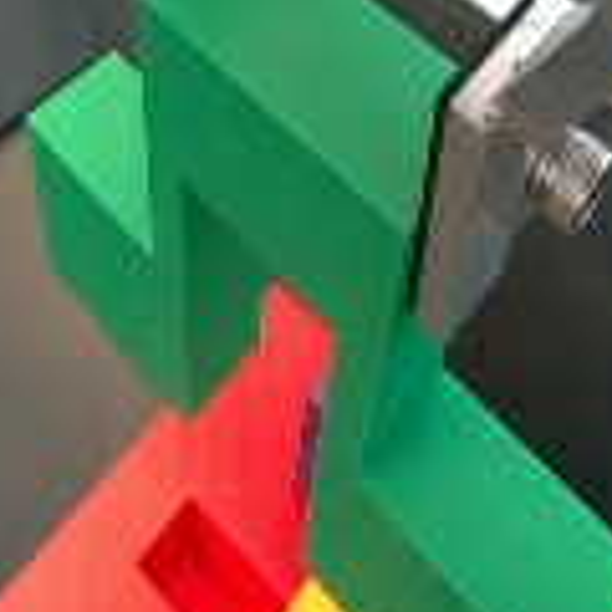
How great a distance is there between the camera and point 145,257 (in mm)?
191

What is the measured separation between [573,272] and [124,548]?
9.14 inches

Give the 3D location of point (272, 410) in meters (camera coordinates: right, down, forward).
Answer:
(-0.016, 0.037, 0.376)

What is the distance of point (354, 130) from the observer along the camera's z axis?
0.130 metres

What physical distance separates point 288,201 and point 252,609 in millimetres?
253

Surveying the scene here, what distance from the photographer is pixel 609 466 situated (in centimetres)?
41.3

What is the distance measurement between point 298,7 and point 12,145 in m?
0.411

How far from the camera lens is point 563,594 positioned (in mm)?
157

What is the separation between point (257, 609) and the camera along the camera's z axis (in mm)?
357

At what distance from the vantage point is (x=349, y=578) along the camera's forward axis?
0.187 metres

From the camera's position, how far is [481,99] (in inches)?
4.13

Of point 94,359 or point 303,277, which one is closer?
point 303,277

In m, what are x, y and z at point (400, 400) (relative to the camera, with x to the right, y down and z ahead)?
(0.019, 0.014, 0.161)

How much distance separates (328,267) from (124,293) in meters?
0.086

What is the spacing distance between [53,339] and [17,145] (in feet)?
0.403

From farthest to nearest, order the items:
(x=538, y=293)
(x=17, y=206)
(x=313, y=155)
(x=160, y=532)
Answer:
(x=17, y=206)
(x=538, y=293)
(x=160, y=532)
(x=313, y=155)

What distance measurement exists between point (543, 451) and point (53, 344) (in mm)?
273

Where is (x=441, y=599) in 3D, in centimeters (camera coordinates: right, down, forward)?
(2.7, 4.4, 16.1)

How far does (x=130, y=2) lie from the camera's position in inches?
20.42

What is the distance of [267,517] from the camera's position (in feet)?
1.145

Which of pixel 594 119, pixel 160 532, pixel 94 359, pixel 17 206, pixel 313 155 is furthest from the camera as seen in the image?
pixel 17 206

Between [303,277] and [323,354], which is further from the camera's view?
[323,354]

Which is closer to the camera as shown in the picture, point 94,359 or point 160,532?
point 160,532
